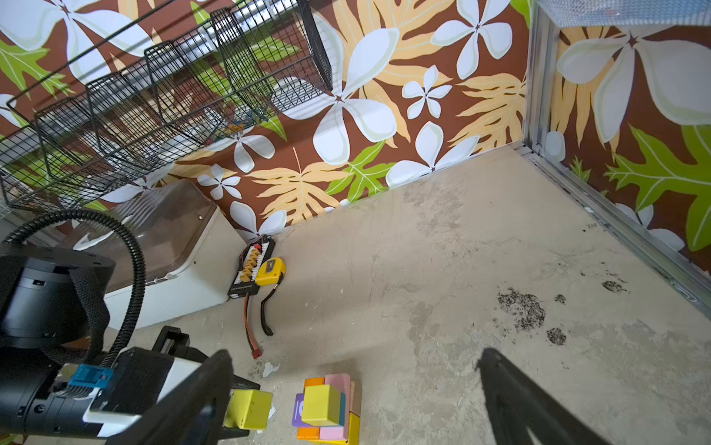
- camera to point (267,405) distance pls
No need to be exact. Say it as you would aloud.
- twenty-six centimetres
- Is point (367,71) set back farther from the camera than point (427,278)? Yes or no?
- yes
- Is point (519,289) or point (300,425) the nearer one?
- point (300,425)
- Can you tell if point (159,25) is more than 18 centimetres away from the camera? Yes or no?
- yes
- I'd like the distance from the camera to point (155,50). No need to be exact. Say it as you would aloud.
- forty centimetres
